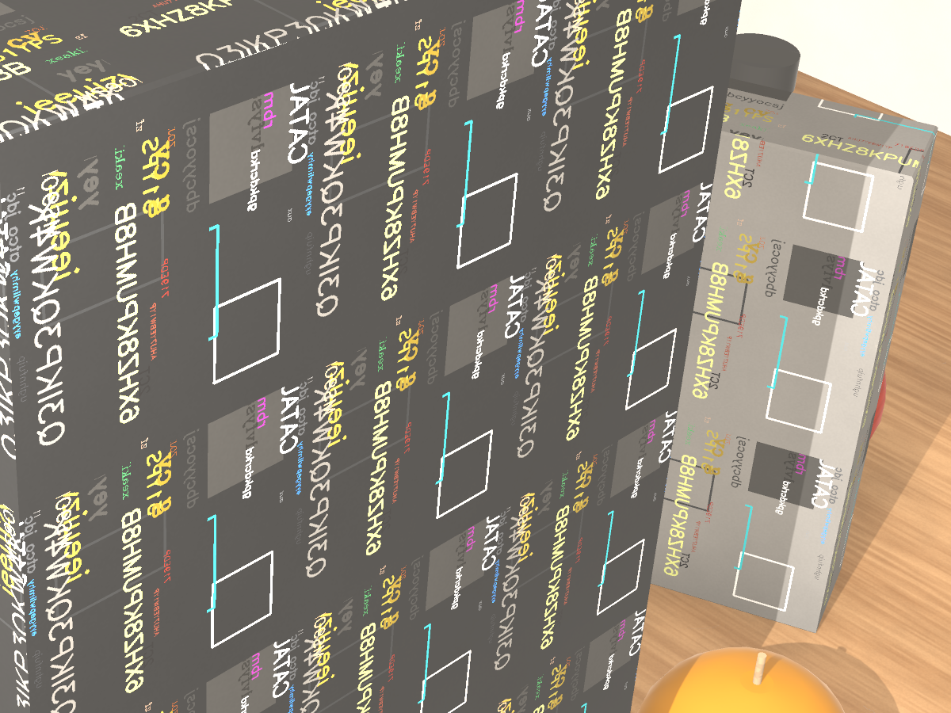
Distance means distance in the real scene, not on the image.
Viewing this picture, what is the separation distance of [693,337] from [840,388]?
49 millimetres

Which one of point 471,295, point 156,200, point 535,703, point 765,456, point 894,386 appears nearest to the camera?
point 156,200

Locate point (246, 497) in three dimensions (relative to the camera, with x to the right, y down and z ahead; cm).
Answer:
(-4.3, 2.6, 39.4)

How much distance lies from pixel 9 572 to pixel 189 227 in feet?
0.22

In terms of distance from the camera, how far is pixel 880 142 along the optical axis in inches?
25.11

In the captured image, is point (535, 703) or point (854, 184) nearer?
point (535, 703)

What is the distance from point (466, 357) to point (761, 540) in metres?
0.30

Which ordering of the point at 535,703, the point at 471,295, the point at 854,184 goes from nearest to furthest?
the point at 471,295, the point at 535,703, the point at 854,184

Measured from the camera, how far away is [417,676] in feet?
1.54

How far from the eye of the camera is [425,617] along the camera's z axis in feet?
1.51

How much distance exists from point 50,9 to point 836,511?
0.40 m

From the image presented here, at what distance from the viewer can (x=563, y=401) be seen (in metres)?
0.46

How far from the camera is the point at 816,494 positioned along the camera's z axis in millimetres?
689

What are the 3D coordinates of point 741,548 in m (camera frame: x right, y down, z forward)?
(0.090, 0.065, 0.711)

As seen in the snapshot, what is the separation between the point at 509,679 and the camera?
500 mm

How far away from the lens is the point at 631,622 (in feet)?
1.75

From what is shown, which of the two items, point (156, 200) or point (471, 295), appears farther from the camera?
point (471, 295)

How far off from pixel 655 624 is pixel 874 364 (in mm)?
123

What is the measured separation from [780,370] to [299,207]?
0.33 metres

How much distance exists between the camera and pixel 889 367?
86.2cm

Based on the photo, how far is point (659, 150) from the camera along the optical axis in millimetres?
447

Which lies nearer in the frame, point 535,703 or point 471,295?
point 471,295

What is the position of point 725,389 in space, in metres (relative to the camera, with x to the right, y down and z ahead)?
(0.081, 0.011, 0.682)
